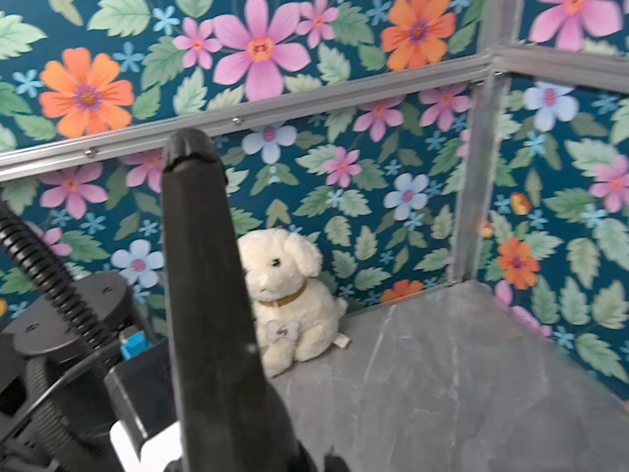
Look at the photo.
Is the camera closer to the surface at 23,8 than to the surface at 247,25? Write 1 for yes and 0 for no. 1
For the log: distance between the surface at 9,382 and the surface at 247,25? roughly 49.4 cm
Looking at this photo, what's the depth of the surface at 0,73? roughly 46.0 cm
